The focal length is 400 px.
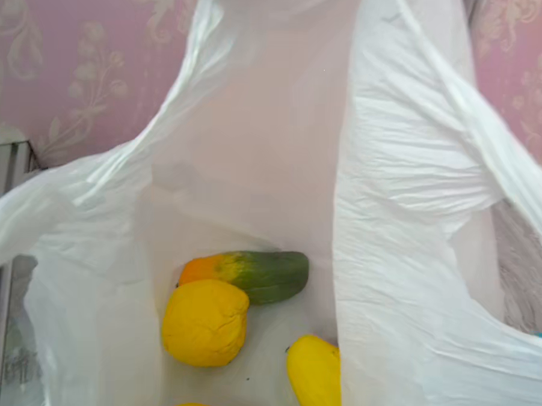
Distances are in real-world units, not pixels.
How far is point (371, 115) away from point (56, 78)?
0.54m

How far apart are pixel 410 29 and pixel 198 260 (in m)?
0.31

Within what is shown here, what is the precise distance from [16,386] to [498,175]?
395 millimetres

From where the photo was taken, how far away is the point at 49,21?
0.55 meters

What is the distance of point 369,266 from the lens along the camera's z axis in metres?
0.20

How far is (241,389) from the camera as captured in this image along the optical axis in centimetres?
35.4

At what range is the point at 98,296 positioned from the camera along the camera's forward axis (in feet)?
0.68

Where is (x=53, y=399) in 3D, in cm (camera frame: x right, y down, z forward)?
(-8.0, 6.9, 16.4)

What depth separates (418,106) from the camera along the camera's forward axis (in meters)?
0.15

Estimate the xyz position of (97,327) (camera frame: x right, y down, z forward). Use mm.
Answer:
(-81, 56, 207)

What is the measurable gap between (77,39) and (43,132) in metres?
0.14

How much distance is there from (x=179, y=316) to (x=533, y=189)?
0.29 metres

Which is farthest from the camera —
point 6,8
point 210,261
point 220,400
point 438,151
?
point 6,8

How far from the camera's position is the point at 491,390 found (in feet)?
0.54

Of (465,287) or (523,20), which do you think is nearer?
(465,287)

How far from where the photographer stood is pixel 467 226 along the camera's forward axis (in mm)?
169

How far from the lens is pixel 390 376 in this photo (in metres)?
0.21

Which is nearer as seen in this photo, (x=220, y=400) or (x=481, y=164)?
(x=481, y=164)

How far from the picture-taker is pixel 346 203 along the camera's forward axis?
20.1 cm

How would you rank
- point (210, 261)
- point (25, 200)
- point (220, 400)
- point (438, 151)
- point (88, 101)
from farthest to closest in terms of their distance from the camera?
1. point (88, 101)
2. point (210, 261)
3. point (220, 400)
4. point (438, 151)
5. point (25, 200)

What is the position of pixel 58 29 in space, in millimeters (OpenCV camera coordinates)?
(-260, -202, 556)

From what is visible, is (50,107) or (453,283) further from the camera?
(50,107)

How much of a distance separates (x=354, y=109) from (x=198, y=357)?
240mm
